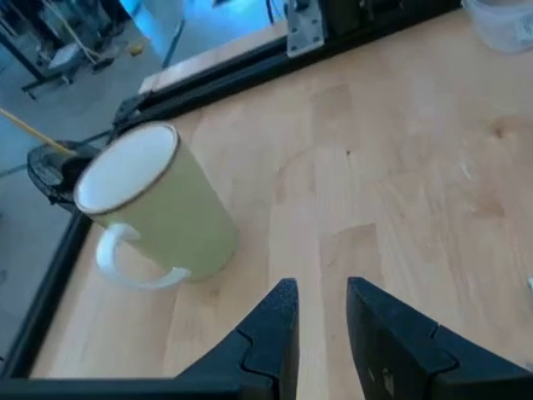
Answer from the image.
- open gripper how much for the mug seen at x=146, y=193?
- 98 millimetres
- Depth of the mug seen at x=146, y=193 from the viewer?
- 274 millimetres
